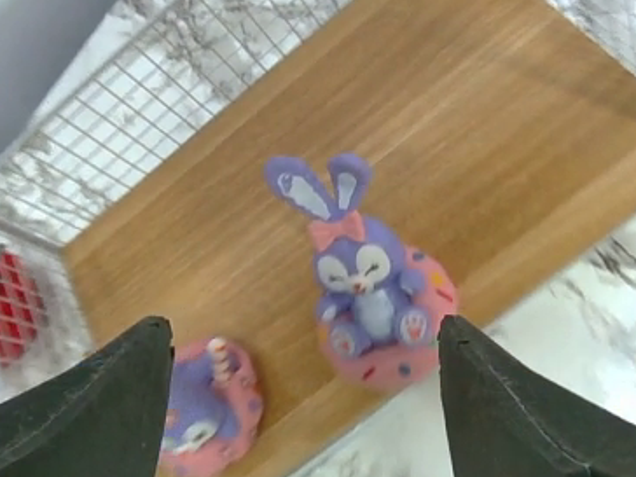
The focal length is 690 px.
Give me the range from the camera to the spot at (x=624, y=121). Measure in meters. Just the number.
0.286

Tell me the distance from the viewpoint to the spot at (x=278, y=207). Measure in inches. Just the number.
13.8

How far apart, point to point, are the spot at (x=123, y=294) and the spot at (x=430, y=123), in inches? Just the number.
7.4

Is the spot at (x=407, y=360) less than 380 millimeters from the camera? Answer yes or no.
yes

